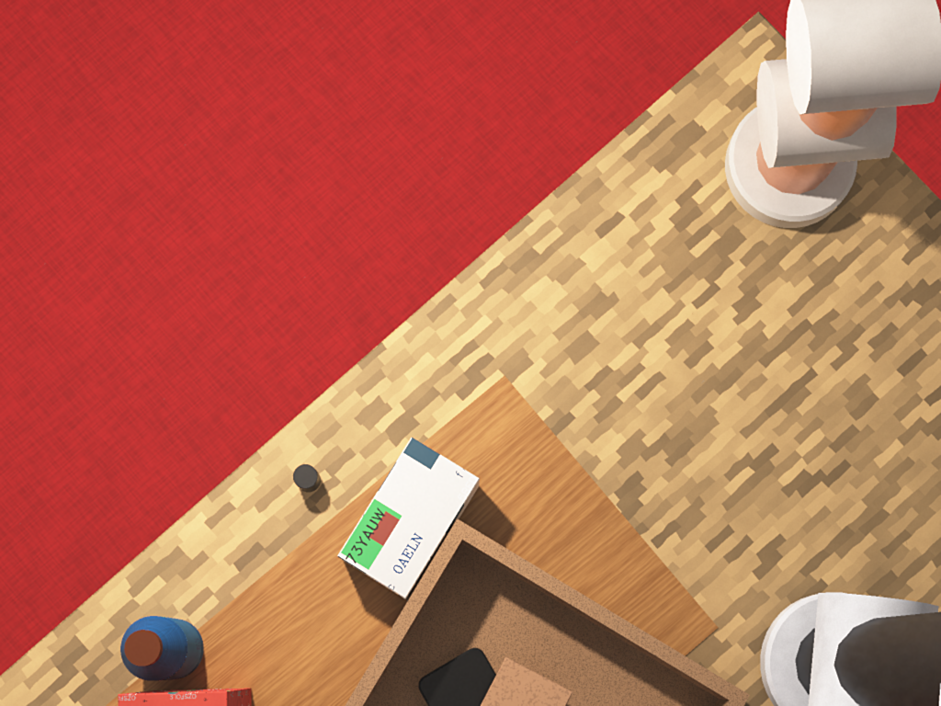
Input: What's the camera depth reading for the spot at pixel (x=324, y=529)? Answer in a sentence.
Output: Seen from the camera, the spot at pixel (x=324, y=529) lies at a depth of 1.70 m.
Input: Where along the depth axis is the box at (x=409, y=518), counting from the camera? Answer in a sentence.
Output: The depth of the box at (x=409, y=518) is 1.63 m.
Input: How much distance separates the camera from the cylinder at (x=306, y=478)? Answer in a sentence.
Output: The cylinder at (x=306, y=478) appears at a camera distance of 1.67 m.
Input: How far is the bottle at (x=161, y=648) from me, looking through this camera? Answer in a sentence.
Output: In camera coordinates, the bottle at (x=161, y=648) has a depth of 1.52 m.
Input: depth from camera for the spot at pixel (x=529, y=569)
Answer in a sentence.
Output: From where the picture was taken, the spot at pixel (x=529, y=569) is about 1.61 m away.
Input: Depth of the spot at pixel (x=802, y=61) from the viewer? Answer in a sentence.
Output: The spot at pixel (x=802, y=61) appears at a camera distance of 1.40 m.
